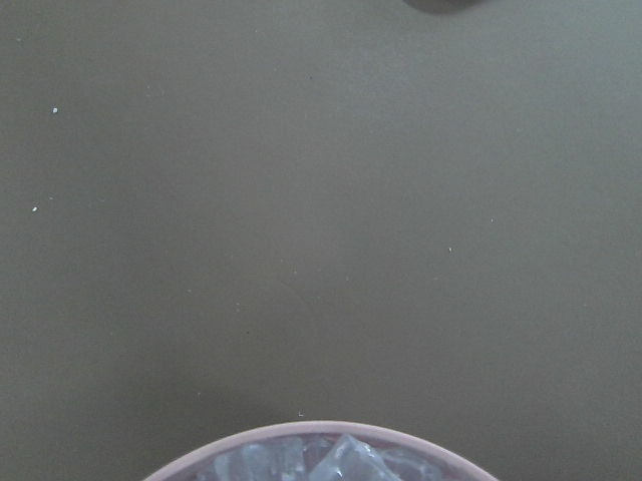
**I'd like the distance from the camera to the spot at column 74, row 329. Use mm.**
255 mm

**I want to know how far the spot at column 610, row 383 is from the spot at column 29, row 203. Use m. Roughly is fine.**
0.35 m

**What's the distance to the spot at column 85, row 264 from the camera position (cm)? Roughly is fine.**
26 cm

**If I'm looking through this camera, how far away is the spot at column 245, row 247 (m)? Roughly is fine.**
0.27 m

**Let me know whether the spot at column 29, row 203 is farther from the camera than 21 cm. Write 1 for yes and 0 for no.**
1

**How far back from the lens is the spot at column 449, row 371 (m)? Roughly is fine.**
0.26 m

